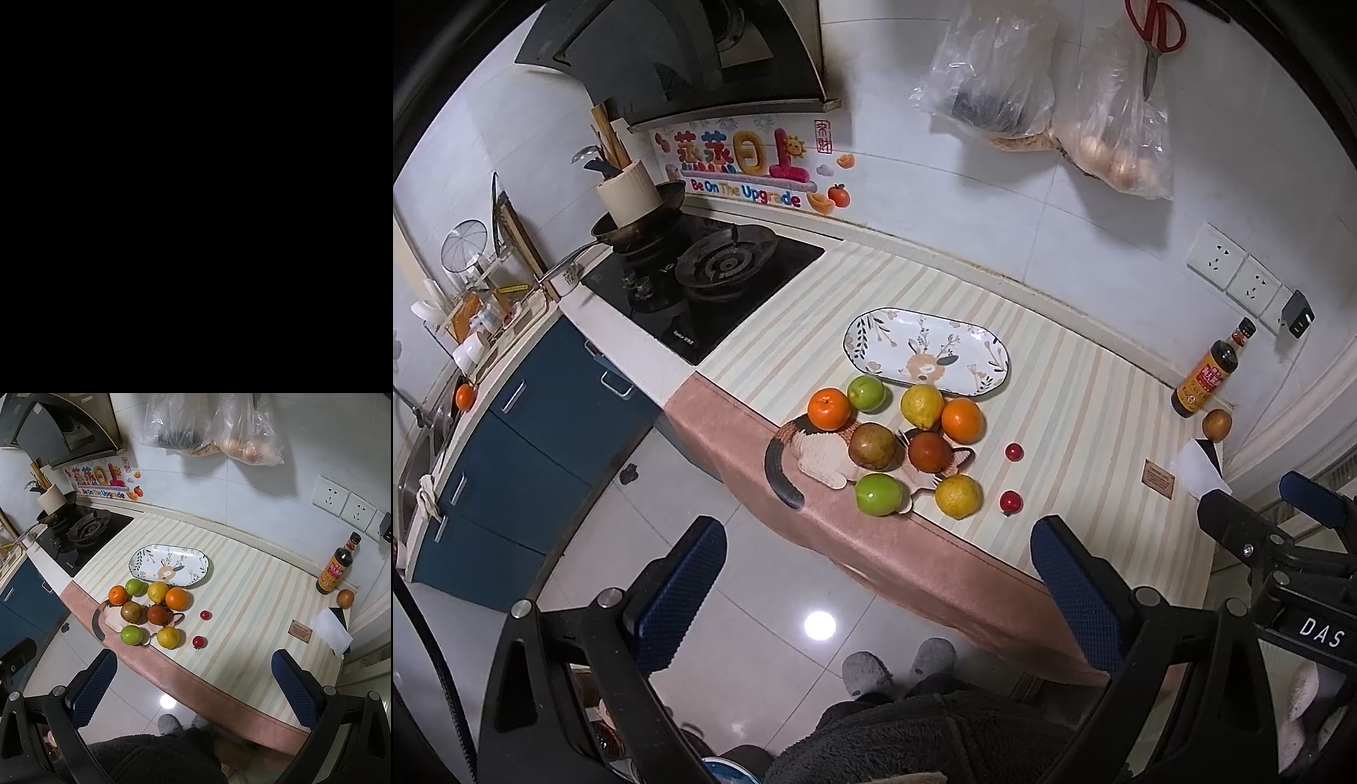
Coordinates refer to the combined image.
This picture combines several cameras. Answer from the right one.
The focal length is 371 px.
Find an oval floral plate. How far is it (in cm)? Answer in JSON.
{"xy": [972, 375], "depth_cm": 59.5}
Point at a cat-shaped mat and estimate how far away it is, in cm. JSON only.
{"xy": [815, 456], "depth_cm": 53.2}
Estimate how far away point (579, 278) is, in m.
0.843
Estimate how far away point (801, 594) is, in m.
1.109
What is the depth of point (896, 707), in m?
0.344
